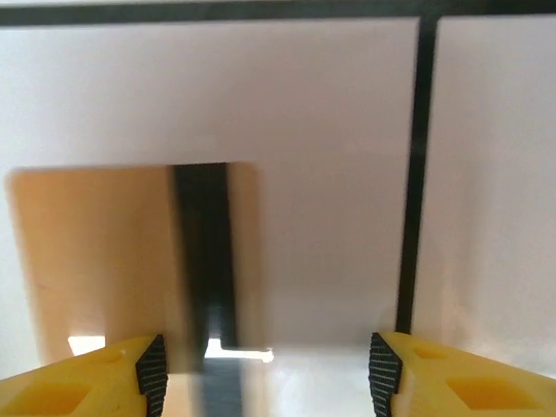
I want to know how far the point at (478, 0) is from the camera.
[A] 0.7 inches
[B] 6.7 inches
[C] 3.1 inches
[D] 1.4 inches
[C] 3.1 inches
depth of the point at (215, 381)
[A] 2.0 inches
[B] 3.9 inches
[B] 3.9 inches
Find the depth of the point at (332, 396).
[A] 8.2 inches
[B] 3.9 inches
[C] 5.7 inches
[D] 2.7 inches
[B] 3.9 inches
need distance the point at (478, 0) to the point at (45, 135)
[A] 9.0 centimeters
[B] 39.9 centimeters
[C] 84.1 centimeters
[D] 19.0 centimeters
[A] 9.0 centimeters
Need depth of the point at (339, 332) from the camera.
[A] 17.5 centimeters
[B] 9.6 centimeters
[B] 9.6 centimeters
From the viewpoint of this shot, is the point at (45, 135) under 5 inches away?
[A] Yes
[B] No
[A] Yes
